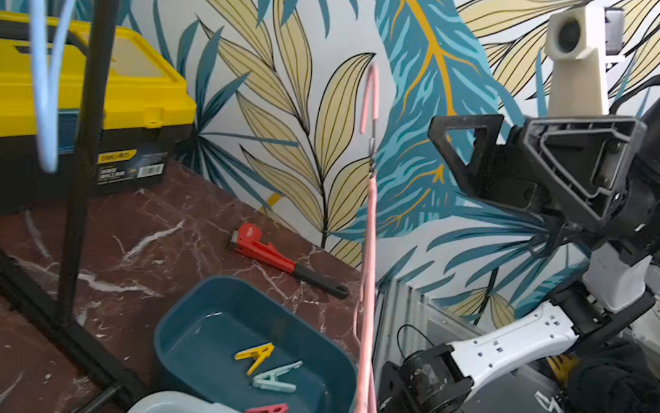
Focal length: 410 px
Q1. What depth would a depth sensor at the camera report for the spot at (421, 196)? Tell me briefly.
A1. The spot at (421, 196) sits about 29.9 inches away.

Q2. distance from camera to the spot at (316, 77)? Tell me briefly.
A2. That's 28.1 inches.

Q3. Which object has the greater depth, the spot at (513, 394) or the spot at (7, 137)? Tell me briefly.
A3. Farther: the spot at (513, 394)

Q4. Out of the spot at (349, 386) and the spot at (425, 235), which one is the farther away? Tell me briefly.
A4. The spot at (425, 235) is more distant.

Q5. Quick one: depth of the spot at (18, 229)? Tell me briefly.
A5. Maybe 21.9 inches.

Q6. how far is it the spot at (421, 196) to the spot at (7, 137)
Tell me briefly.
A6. approx 23.2 inches

